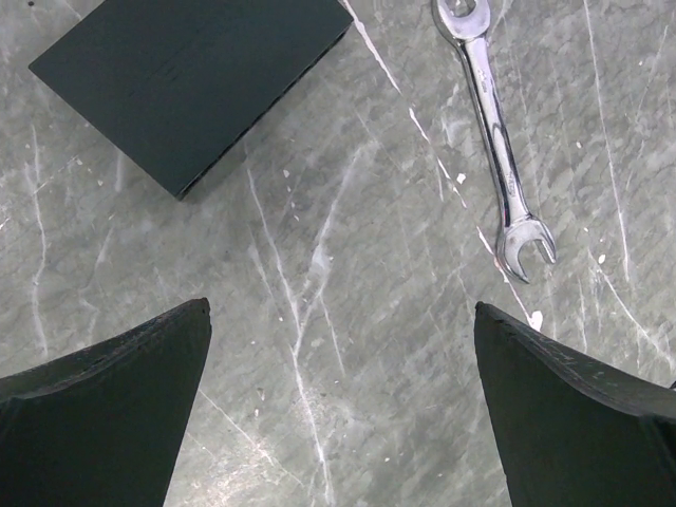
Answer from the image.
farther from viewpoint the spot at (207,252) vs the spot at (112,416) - the spot at (207,252)
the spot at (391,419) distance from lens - 31.9 cm
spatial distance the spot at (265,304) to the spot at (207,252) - 4.9 cm
